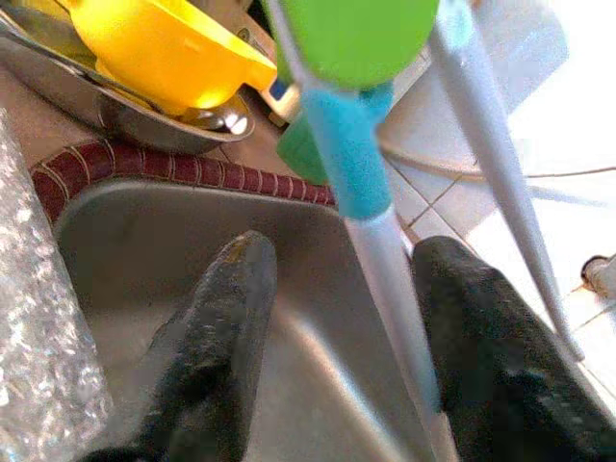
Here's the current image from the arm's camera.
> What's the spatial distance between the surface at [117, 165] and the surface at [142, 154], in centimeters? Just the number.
1.4
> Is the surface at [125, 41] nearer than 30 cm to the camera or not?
yes
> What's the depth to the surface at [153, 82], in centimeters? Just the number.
21.2
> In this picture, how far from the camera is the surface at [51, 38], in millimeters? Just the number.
222
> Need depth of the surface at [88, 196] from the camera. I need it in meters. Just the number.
0.177
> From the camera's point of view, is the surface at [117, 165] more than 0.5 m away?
no
